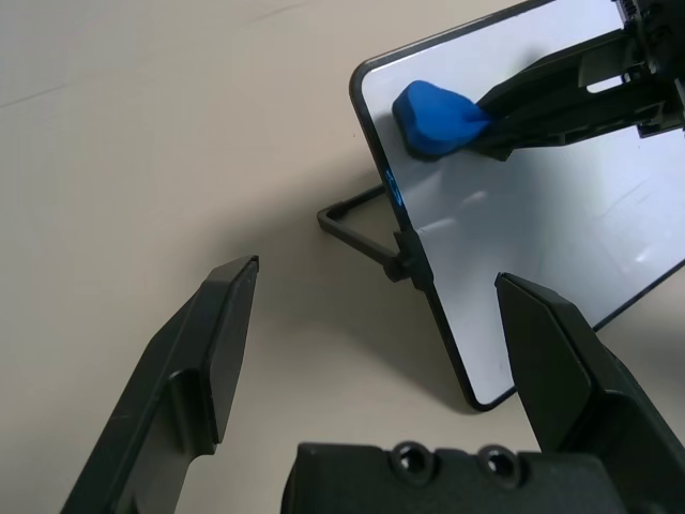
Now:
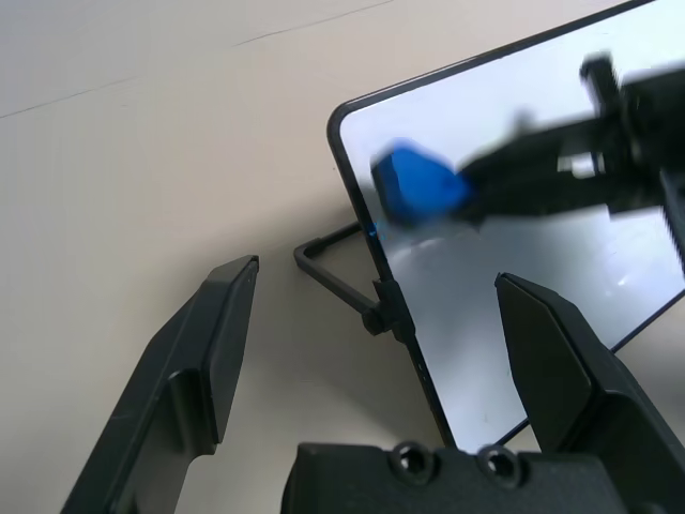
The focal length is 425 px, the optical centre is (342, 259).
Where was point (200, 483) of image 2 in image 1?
[234, 423]
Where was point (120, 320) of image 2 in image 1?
[156, 278]
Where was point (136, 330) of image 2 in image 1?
[171, 287]
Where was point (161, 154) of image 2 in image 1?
[189, 125]
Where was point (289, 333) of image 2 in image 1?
[314, 290]
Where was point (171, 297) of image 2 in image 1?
[203, 257]
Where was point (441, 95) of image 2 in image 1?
[459, 50]
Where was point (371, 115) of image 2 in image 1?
[391, 70]
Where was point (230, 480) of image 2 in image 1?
[261, 421]
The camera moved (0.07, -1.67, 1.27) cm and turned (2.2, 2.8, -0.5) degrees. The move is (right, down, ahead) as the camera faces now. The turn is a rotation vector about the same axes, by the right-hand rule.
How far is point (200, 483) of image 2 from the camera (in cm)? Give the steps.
Same point in image 1: (234, 423)
Lens distortion: small
Without the rotation = (234, 423) rotated by (-2.2, -2.8, 0.5) degrees = (208, 443)
Parallax in y = 443 − 483 = -40 px
Pixels from centre = 443 − 259 = 184 px
Depth = (focal length × move down − pixels from centre × move ahead) / parallax = (425 × (-1.67) − 184 × 1.27) / (-40) = (-709.75 − 233.68) / (-40) = -943.43 / (-40) = 23.6 cm
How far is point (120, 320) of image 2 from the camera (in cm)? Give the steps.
Same point in image 1: (156, 278)
Lens distortion: small
Without the rotation = (156, 278) rotated by (-2.2, -2.8, 0.5) degrees = (130, 293)
Parallax in y = 293 − 320 = -27 px
Pixels from centre = 293 − 259 = 34 px
Depth = (focal length × move down − pixels from centre × move ahead) / parallax = (425 × (-1.67) − 34 × 1.27) / (-27) = (-709.75 − 43.18) / (-27) = -752.93 / (-27) = 27.9 cm
